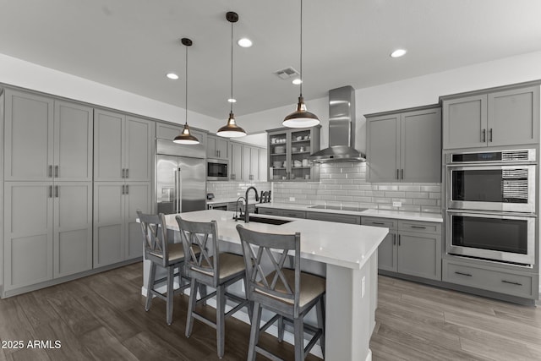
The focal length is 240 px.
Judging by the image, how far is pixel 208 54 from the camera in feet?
9.86

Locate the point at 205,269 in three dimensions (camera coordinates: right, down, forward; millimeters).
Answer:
(-531, 729, 1964)

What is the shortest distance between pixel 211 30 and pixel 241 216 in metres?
2.06

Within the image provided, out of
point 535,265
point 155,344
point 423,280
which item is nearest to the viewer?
point 155,344

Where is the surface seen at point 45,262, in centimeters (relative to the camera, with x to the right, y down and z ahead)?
(-293, 107, 311)

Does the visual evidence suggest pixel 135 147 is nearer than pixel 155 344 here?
No

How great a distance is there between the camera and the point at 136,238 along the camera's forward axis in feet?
13.3

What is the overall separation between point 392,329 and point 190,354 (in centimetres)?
184

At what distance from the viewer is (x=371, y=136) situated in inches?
151

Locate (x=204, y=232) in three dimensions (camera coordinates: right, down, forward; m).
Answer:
(-0.52, 0.41, 1.88)

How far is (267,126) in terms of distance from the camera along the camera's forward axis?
212 inches

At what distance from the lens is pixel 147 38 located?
2658mm

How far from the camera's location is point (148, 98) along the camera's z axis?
4594 mm

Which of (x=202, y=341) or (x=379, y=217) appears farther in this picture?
(x=379, y=217)

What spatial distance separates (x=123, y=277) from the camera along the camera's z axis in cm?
348

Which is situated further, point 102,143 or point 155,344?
point 102,143

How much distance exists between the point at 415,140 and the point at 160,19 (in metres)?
3.53

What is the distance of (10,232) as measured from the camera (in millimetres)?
2861

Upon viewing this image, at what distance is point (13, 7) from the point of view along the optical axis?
218 centimetres

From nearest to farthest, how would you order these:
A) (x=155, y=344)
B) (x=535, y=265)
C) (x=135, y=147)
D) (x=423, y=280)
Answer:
(x=155, y=344), (x=535, y=265), (x=423, y=280), (x=135, y=147)

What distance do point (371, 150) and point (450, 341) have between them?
8.46 feet

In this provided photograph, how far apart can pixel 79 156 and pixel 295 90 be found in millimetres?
3482

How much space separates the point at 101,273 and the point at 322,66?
176 inches
